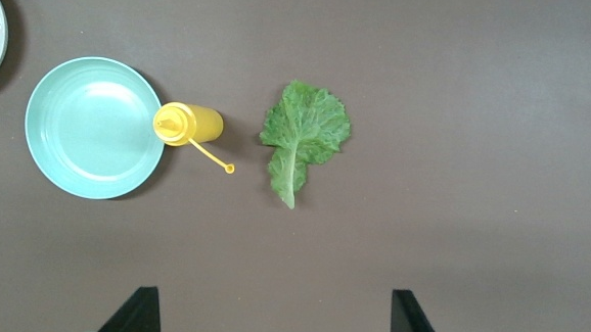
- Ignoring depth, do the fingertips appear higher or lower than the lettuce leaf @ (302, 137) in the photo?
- lower
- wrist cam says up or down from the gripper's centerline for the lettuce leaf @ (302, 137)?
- up
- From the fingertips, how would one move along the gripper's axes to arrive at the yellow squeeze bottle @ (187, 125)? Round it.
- 11 centimetres left, 6 centimetres up and 27 centimetres forward
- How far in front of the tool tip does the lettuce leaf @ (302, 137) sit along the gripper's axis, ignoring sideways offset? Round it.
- approximately 39 centimetres
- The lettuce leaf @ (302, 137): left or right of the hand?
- right
